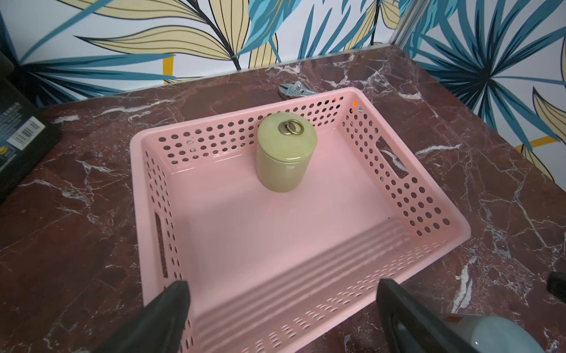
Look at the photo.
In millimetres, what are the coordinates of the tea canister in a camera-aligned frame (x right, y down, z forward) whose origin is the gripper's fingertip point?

(4, -102, 152)

